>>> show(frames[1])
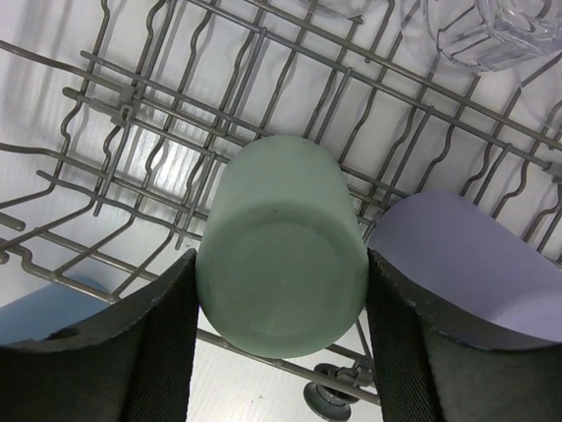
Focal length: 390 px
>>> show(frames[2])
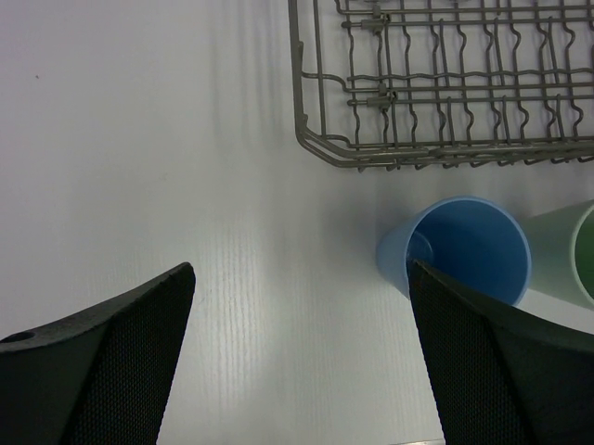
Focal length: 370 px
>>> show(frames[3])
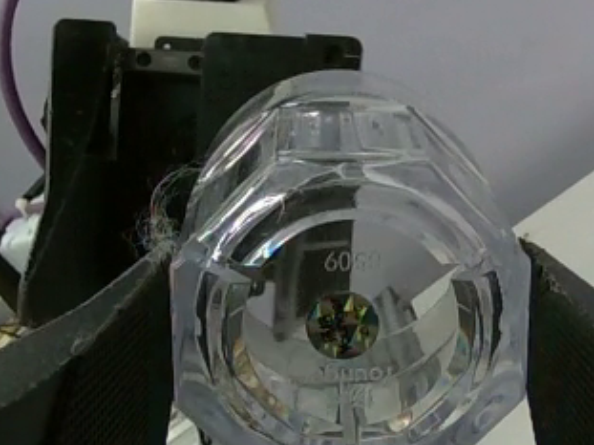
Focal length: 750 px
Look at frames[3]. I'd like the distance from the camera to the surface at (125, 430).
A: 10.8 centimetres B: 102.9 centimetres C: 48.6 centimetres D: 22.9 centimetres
A

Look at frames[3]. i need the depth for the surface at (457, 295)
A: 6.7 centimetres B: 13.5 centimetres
B

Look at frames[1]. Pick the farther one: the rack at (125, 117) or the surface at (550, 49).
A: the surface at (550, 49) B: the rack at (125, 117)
B

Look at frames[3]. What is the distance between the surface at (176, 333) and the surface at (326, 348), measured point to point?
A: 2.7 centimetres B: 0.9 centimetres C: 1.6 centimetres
A

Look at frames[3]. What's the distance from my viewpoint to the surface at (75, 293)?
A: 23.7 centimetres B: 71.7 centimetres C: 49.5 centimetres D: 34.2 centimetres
A

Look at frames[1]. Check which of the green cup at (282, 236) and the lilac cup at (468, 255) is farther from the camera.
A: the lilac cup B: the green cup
A

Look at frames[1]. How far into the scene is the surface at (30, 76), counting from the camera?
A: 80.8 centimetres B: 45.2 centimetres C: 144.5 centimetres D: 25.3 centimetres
D

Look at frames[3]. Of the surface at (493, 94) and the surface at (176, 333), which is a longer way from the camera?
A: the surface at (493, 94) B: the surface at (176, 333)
A

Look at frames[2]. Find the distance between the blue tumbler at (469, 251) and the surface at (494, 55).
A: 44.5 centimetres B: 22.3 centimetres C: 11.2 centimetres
B

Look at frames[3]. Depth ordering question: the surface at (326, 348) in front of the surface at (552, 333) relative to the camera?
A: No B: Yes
A

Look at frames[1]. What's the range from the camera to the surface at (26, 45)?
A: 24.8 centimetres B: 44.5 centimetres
A

